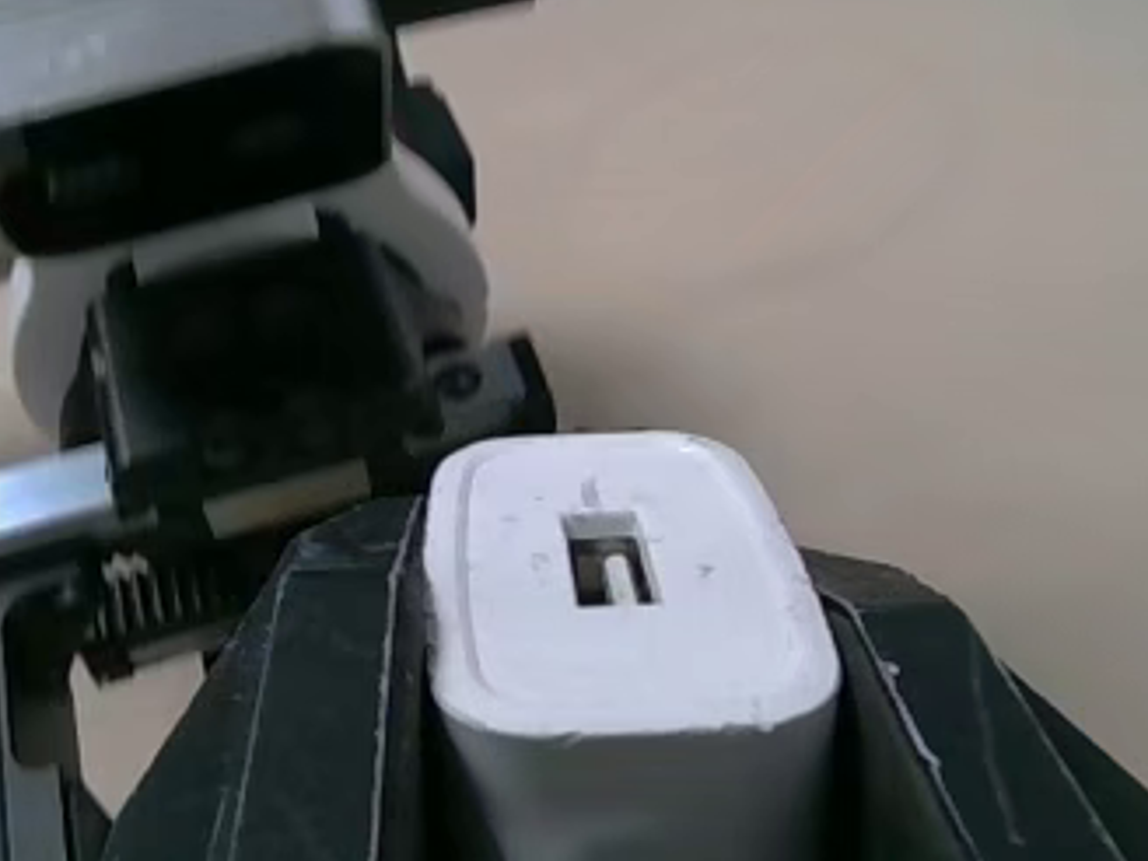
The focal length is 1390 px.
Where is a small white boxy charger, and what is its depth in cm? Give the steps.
Pixel: (631, 645)
Edges: (453, 840), (820, 820)
Size in the image = √((820 - 453)² + (840 - 820)²) = 368 px
Real size ≈ 1.9 cm
Distance = focal length · real size / size in the image = 1390 · 1.9 / 368 = 7.2 cm
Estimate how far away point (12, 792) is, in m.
0.140
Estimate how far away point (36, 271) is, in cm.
16.9
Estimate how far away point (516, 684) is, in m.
0.071
